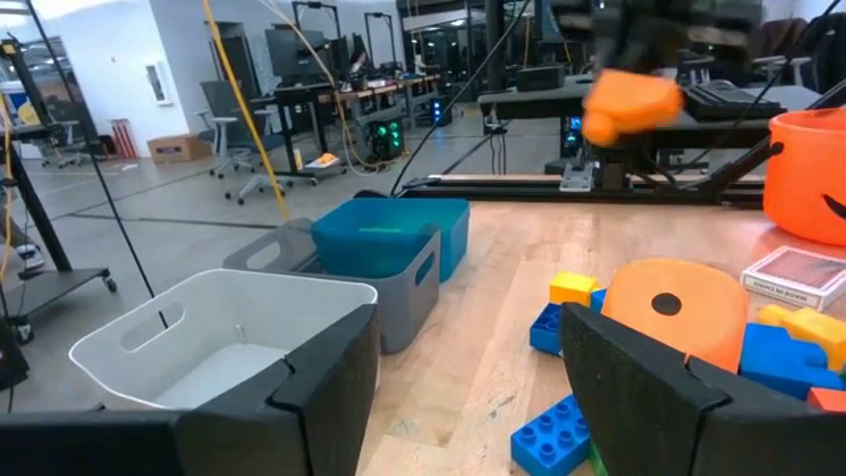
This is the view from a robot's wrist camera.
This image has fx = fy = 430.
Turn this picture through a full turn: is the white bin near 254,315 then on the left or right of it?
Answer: left
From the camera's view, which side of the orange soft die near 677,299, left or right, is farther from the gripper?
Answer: right
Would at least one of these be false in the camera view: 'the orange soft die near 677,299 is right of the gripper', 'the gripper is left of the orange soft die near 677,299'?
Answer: no
